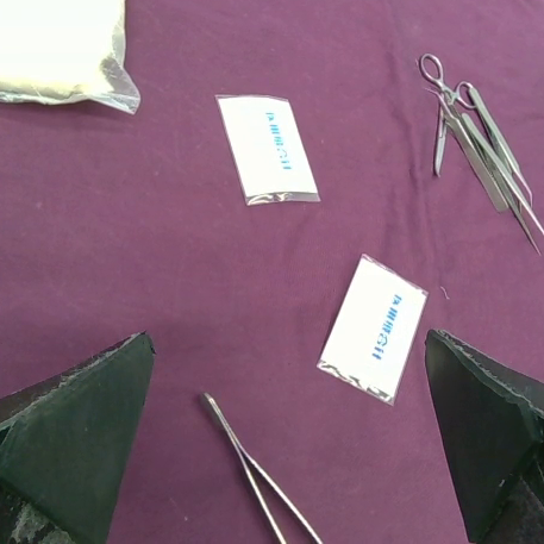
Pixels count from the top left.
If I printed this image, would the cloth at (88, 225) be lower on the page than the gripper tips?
no
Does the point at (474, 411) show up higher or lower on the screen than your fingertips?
lower
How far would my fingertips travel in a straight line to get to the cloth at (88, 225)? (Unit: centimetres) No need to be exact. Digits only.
12
